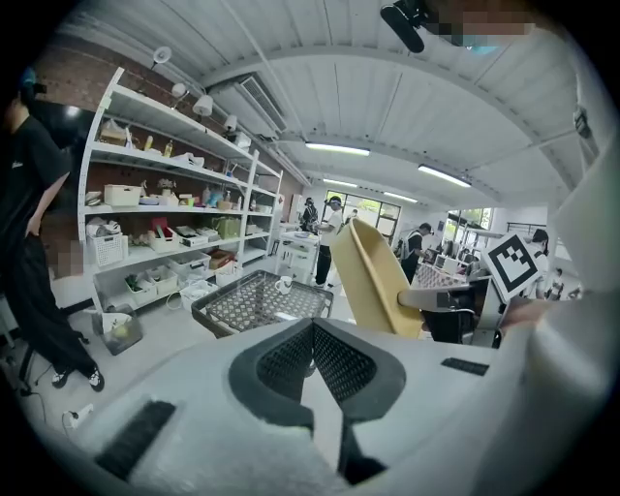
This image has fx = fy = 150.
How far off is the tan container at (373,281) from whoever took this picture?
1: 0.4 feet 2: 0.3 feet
1
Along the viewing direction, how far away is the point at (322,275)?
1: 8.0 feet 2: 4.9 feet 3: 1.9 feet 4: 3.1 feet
1
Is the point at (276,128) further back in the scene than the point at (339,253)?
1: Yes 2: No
1
